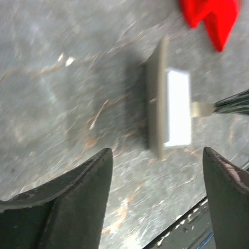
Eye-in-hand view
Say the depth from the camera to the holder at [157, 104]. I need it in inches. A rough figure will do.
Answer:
9 in
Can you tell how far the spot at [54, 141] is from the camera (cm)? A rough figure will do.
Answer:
19 cm
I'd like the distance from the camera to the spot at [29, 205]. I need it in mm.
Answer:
65 mm
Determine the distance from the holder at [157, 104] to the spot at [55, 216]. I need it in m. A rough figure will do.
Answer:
0.18 m
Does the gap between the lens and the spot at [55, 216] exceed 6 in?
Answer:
nope
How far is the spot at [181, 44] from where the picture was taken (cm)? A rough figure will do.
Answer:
30 cm
